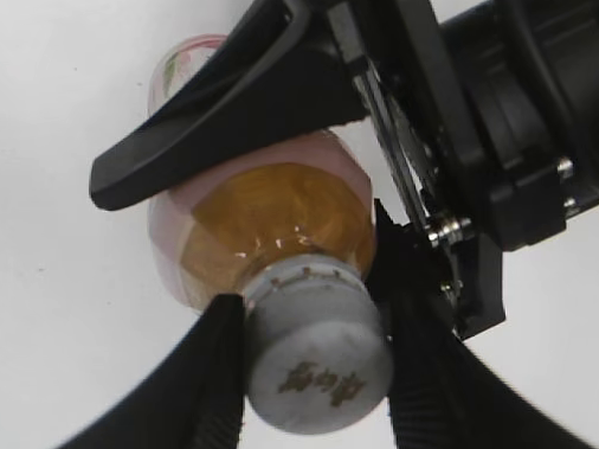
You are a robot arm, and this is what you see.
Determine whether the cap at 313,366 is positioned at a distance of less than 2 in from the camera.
nope
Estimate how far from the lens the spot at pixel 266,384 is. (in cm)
approx. 9.6 cm
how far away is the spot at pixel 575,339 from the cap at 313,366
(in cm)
approx. 39.7 cm
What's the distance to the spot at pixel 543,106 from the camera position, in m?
approx. 0.118 m
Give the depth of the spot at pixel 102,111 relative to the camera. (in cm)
approx. 28.3 cm
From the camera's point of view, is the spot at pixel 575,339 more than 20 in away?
nope
